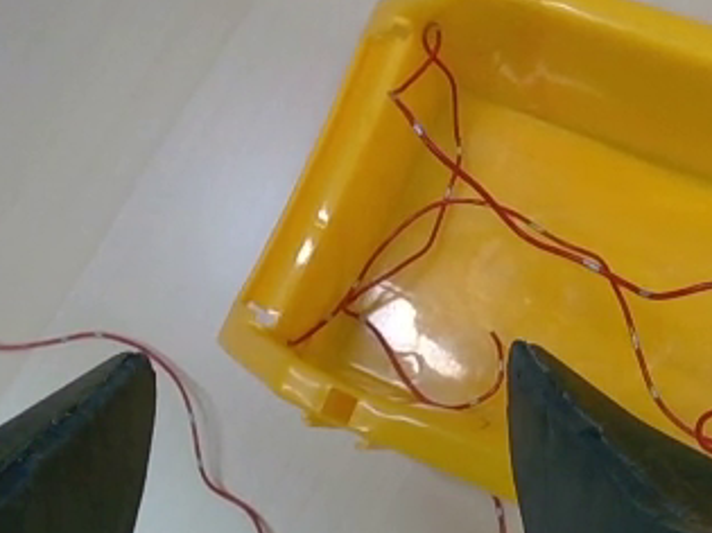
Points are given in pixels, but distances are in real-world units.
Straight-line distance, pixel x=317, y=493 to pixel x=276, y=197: 3.9 in.
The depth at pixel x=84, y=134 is 13.0 in.
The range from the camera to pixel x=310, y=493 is 11.1 in.
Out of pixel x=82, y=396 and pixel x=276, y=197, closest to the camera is pixel x=82, y=396.
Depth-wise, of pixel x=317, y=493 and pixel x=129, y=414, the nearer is pixel x=129, y=414.
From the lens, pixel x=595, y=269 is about 10.7 in away.
